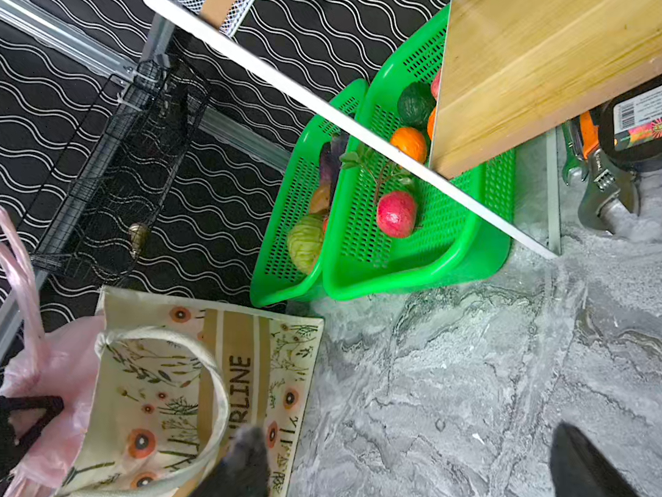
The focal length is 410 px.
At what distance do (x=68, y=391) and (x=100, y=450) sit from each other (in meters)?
0.074

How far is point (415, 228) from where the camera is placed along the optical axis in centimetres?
55.8

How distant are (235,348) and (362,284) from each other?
26.7 cm

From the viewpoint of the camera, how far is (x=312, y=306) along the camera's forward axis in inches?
30.21

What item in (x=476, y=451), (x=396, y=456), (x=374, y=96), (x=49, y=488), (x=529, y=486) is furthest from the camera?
(x=374, y=96)

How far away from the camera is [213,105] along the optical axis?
905 millimetres

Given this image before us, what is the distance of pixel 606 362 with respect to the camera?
0.288 metres

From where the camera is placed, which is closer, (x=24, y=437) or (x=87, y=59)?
(x=24, y=437)

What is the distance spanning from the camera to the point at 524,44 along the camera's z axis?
25.0 centimetres

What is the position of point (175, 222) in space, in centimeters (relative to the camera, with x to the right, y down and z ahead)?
(-28.8, -5.1, 86.4)

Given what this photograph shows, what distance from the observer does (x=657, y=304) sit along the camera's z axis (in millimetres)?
266

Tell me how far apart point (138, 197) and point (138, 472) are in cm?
47.7

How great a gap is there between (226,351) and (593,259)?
0.495 m

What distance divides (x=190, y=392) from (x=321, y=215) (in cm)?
30.5

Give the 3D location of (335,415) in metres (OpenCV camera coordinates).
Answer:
(0.012, 0.210, 0.584)

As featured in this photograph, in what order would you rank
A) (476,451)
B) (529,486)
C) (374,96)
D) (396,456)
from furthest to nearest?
1. (374,96)
2. (396,456)
3. (476,451)
4. (529,486)

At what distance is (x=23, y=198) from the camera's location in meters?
0.750

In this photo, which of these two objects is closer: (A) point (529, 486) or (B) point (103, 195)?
(A) point (529, 486)

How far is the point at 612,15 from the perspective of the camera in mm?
192

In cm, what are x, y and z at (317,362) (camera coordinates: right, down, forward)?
(-1.5, 16.6, 68.0)

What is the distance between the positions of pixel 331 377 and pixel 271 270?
240mm

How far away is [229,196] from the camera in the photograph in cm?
92.9

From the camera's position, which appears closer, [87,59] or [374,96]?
[374,96]
